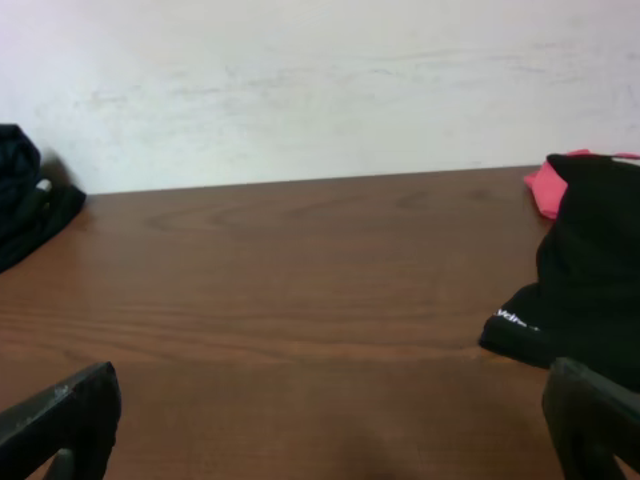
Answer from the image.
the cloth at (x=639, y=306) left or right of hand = Right
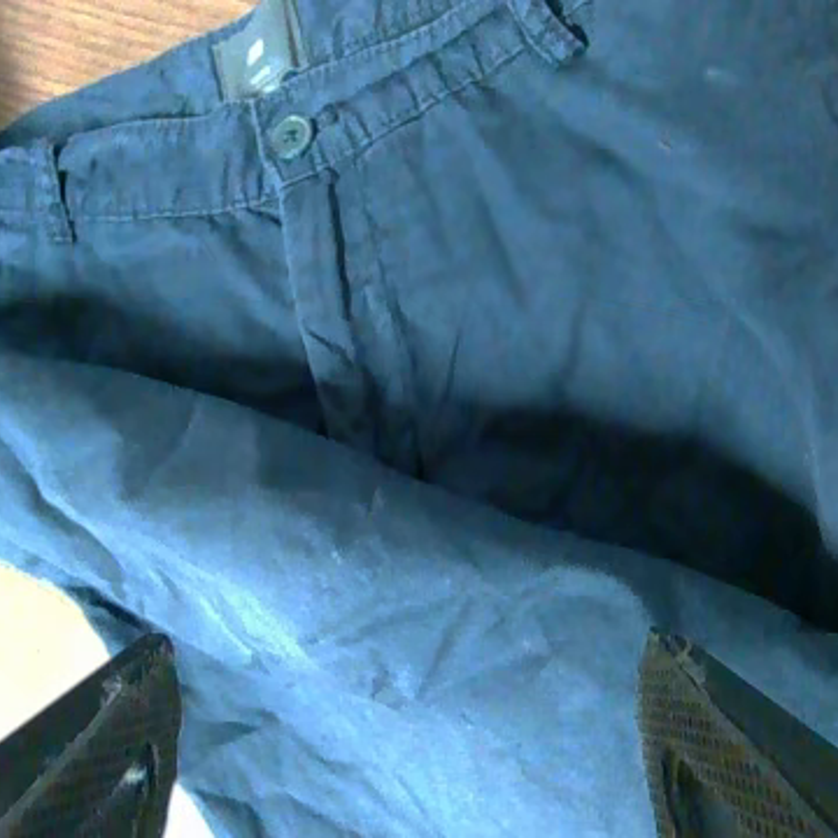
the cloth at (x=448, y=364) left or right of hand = Right
